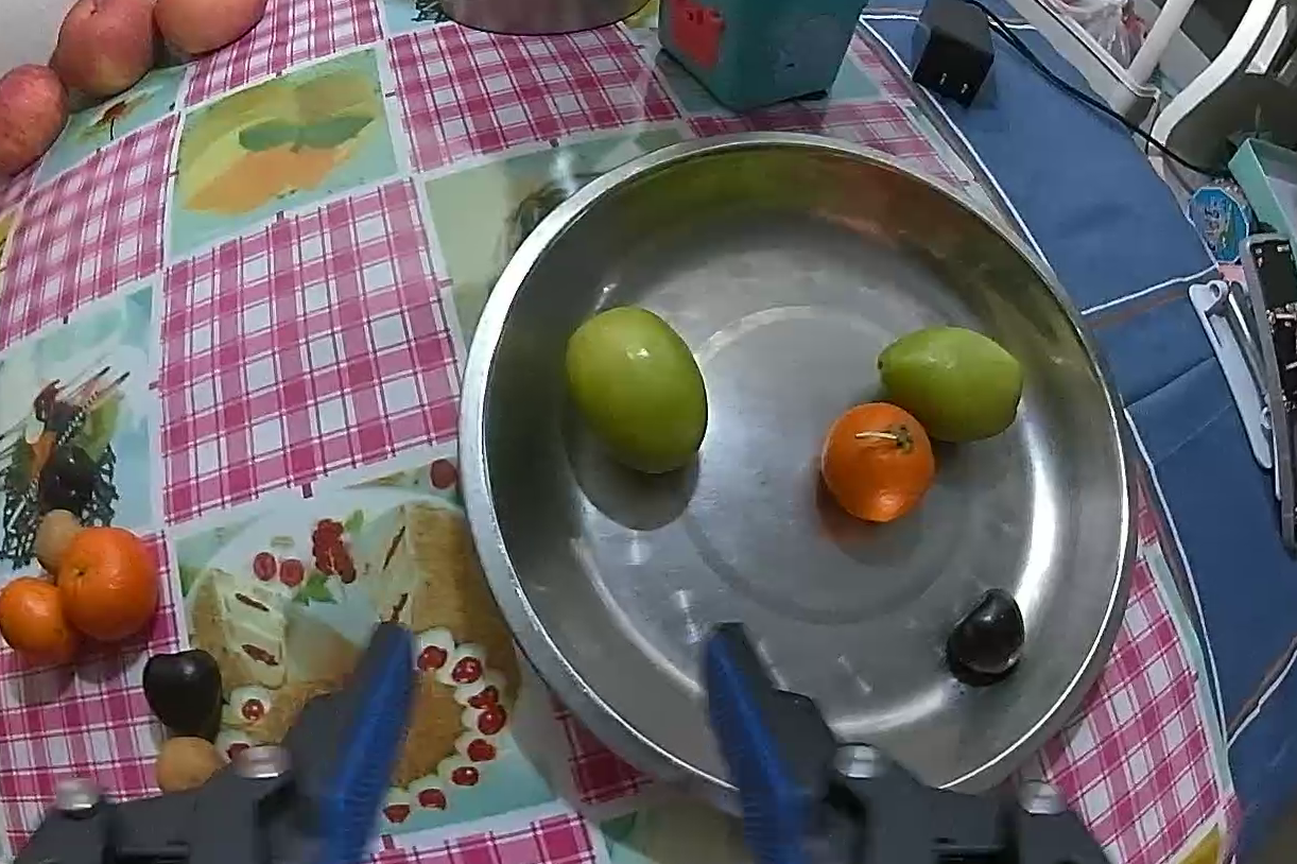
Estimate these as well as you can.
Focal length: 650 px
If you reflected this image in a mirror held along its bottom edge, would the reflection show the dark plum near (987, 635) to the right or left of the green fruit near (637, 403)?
Right.

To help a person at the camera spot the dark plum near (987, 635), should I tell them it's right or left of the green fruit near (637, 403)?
Right.

